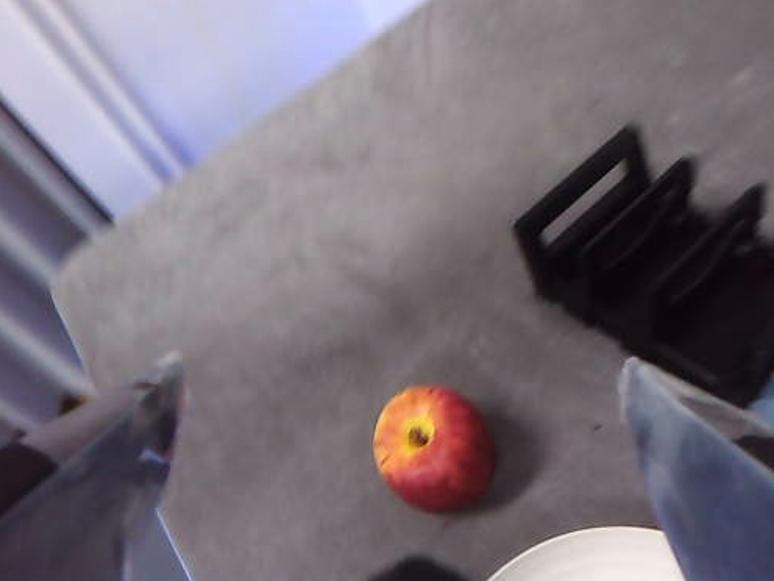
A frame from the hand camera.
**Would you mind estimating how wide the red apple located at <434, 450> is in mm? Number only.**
72

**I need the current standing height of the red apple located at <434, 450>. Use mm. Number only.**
63

